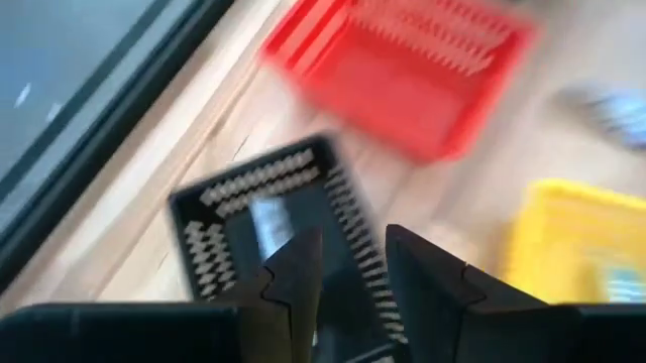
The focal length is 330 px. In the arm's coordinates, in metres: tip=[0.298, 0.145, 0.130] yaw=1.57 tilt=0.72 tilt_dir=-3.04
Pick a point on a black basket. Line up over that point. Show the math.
Black basket: pixel (297, 174)
Spot straight below the gripper: (357, 275)
Offset right in the image ≈ -0.038 m
Offset up in the image ≈ 0.065 m
Image right, in the arm's axes = (cos(yaw), sin(yaw)) = (cos(1.57), sin(1.57)) = (0.001, 1.000)
Image up, in the arm's axes = (-sin(yaw), cos(yaw)) = (-1.000, 0.001)
Move = offset right × image right + offset up × image up = -0.038 × (0.001, 1.000) + 0.065 × (-1.000, 0.001) = (-0.065, -0.038) m
New position = tip + move = (0.298, 0.145) + (-0.065, -0.038) = (0.233, 0.107) m
Length of the move = √((-0.065)² + (-0.038)²) = 0.075 m
Lined up already (within 0.02 m)? 0.075 ≥ 0.02, so no
